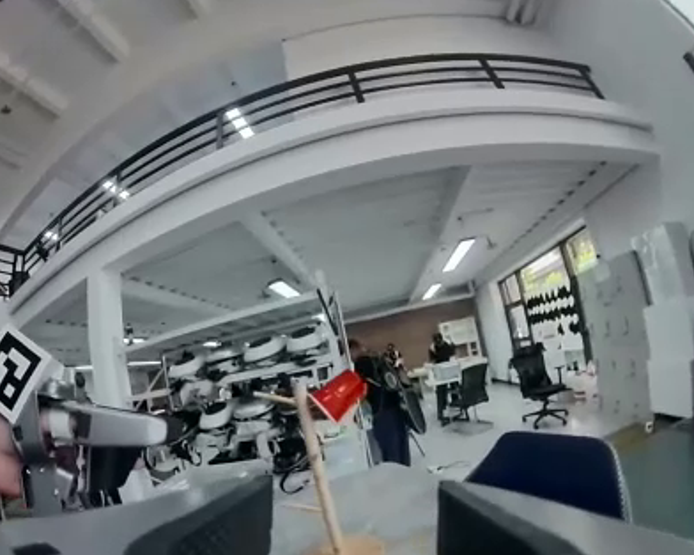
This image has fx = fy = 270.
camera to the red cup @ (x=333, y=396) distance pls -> About 0.37 metres
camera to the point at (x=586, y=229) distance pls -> About 3.13 metres
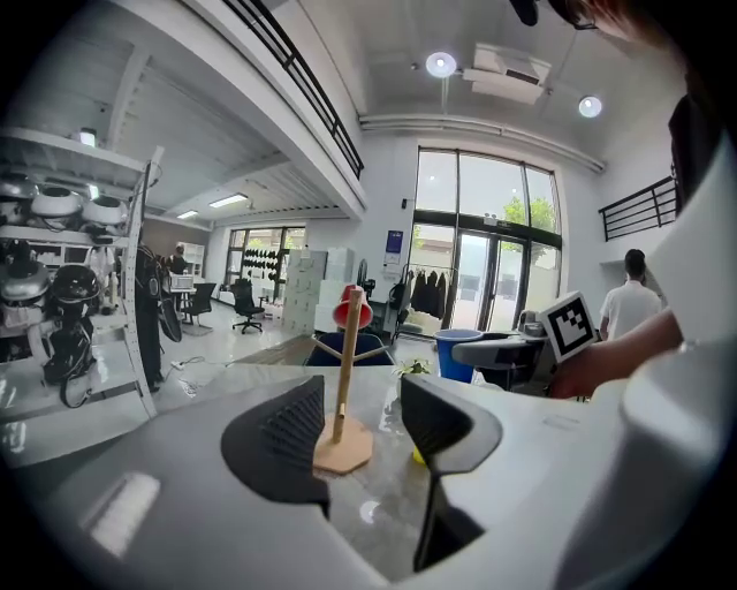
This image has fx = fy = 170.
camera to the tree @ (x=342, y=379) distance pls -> About 0.29 metres
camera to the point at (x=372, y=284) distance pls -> About 2.77 metres
